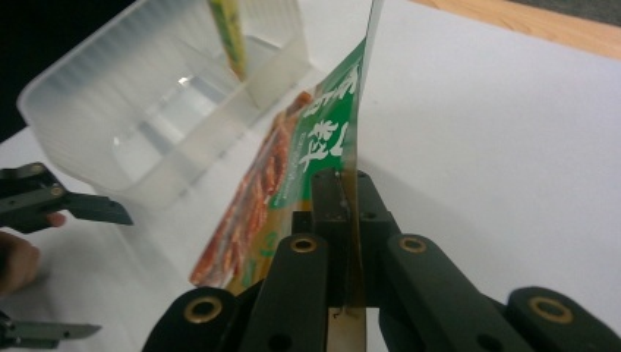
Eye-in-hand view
Compute the depth of the tub located at (147, 110) in camera coordinates. Answer in centimetres.
=> about 35.5 centimeters
At what distance from the camera does point (44, 305) appear in centimetres?
=> about 27.2 centimeters
Work out how far point (435, 53) is from the camera's viewpoint. Answer in centimetres.
=> about 29.2 centimeters
